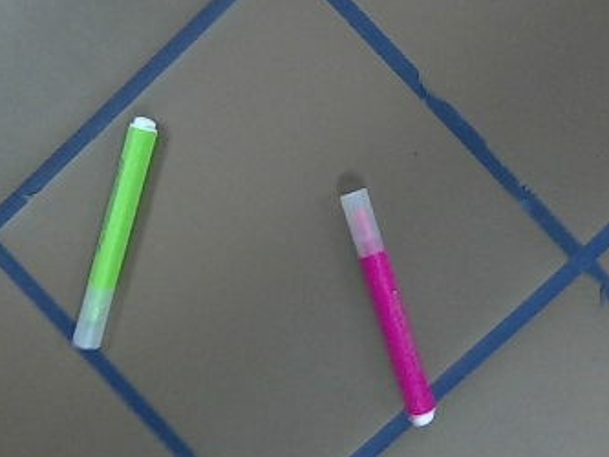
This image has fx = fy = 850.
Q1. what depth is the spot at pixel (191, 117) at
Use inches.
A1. Measured from the camera, the spot at pixel (191, 117) is 18.7 in away.

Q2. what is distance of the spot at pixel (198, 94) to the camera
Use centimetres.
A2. The z-distance from the camera to the spot at pixel (198, 94) is 47.4 cm.

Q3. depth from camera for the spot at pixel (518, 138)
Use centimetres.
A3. The camera is separated from the spot at pixel (518, 138) by 46.0 cm.

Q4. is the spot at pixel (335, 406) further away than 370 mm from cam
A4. Yes.

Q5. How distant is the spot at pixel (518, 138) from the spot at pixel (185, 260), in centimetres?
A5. The segment joining the spot at pixel (185, 260) and the spot at pixel (518, 138) has a length of 19.7 cm.

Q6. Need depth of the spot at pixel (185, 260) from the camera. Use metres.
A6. Measured from the camera, the spot at pixel (185, 260) is 0.483 m away.

